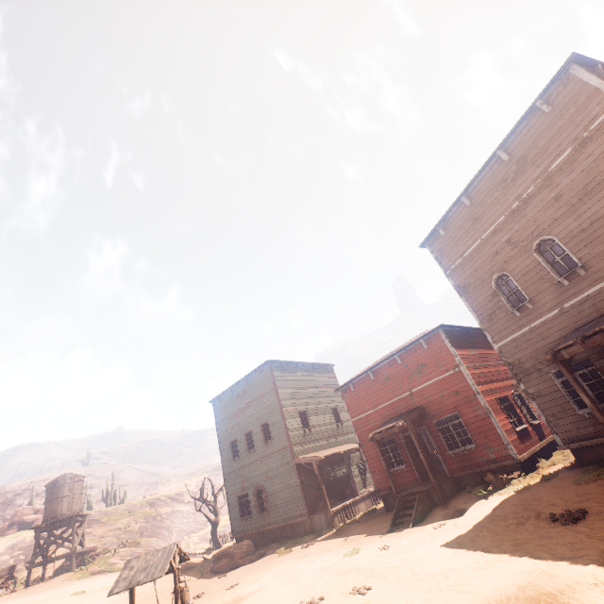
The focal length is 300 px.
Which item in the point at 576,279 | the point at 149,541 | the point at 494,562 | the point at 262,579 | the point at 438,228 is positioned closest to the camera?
the point at 494,562

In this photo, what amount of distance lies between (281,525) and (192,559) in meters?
10.8

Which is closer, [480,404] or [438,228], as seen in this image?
[480,404]

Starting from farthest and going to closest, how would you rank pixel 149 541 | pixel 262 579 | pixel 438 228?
pixel 149 541
pixel 438 228
pixel 262 579

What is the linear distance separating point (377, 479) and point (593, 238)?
15.1 metres

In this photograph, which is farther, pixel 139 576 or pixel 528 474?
pixel 528 474

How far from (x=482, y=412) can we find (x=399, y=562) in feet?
24.2

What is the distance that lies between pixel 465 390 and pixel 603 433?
4.69m

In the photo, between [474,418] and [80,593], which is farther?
[80,593]

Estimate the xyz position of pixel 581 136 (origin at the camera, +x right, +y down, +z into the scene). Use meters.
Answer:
(8.82, -5.22, 9.52)

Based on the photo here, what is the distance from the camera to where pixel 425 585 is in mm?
6719

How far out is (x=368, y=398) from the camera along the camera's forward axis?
18109 mm

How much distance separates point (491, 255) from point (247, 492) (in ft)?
71.4

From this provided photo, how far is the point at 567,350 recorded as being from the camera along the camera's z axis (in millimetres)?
8711

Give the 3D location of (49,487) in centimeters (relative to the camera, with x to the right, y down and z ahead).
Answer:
(-1989, 1461, 2380)

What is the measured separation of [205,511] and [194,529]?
624 centimetres

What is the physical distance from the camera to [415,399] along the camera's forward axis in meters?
15.8

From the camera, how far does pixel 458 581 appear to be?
6.38 metres

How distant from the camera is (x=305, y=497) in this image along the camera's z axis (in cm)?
1862

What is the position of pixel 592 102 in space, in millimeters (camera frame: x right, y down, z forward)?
(8859, -6093, 9219)

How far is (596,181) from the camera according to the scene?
9.30m

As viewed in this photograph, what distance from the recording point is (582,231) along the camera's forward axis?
32.0ft

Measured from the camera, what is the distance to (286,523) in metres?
19.0
